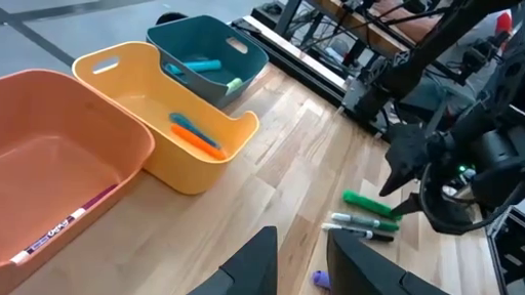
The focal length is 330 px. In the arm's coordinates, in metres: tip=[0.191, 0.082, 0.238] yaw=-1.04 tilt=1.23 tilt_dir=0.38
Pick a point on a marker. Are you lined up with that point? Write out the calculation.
Marker: at (28, 249)
Where the gripper would land if lowered vertically: below the image
Error right in the image ~ -0.136 m
Error up in the image ~ 0.083 m
Image right, in the arm's axes = (cos(yaw), sin(yaw)) = (cos(-1.04), sin(-1.04)) = (0.506, -0.862)
Image up, in the arm's axes = (-sin(yaw), cos(yaw)) = (0.862, 0.506)
Move = error right * image right + error up * image up = -0.136 * (0.506, -0.862) + 0.083 * (0.862, 0.506) = (0.003, 0.159) m
Target = tip + move = (0.191, 0.082) + (0.003, 0.159) = (0.194, 0.241) m
Length of the move = sqrt(0.003**2 + 0.159**2) = 0.159 m
Lined up (within 0.02 m)? 0.159 >= 0.02, so no
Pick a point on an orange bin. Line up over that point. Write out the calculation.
Orange bin: at (46, 144)
Where the gripper would land if lowered vertically: below the image
Error right in the image ~ -0.198 m
Error up in the image ~ 0.234 m
Image right, in the arm's axes = (cos(yaw), sin(yaw)) = (cos(-1.04), sin(-1.04)) = (0.506, -0.862)
Image up, in the arm's axes = (-sin(yaw), cos(yaw)) = (0.862, 0.506)
Move = error right * image right + error up * image up = -0.198 * (0.506, -0.862) + 0.234 * (0.862, 0.506) = (0.102, 0.289) m
Target = tip + move = (0.191, 0.082) + (0.102, 0.289) = (0.293, 0.371) m
Length of the move = sqrt(0.102**2 + 0.289**2) = 0.306 m
Already lined up (within 0.02 m)? 0.306 >= 0.02, so no
